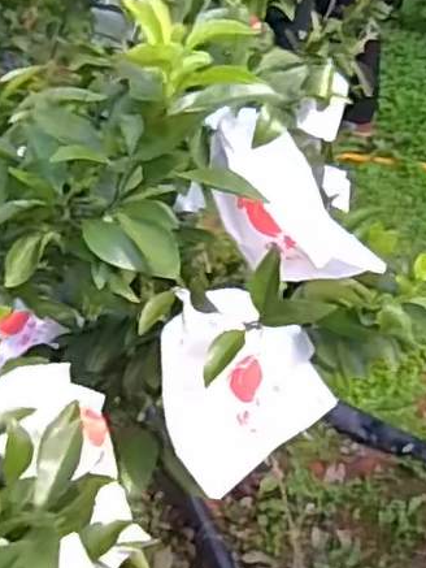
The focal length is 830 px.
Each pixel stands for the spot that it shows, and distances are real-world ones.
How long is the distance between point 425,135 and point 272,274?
1.705 m

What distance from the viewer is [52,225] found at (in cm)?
57.4

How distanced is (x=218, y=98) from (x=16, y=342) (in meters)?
0.635

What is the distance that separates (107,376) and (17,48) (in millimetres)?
655

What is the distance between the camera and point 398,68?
7.952ft

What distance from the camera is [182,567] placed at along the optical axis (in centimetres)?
149.9

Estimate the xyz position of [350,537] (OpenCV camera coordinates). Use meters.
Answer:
(0.244, 0.443, 1.500)

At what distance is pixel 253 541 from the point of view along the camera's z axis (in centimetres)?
150.1

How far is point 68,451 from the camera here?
461mm

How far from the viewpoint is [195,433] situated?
28.54 inches

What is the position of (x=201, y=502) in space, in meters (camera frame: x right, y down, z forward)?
(-0.017, 0.381, 1.514)

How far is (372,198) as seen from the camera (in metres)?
2.089

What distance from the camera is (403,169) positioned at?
2.160m

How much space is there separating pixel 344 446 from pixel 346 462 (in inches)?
1.28

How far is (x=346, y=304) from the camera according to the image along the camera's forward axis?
2.356 feet

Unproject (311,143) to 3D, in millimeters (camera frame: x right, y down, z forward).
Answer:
(162, -232, 1349)

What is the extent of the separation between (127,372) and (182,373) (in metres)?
0.103
